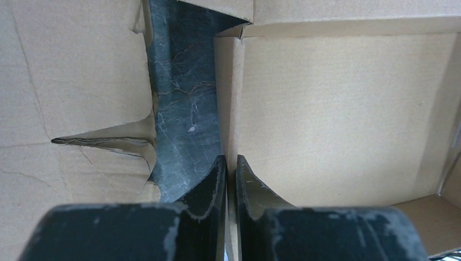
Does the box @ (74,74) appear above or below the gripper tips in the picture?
The box @ (74,74) appears above the gripper tips in the picture.
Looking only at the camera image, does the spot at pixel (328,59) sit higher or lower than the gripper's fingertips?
In the camera image, the spot at pixel (328,59) appears higher than the gripper's fingertips.
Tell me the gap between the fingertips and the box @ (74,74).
9.8 cm in a straight line.
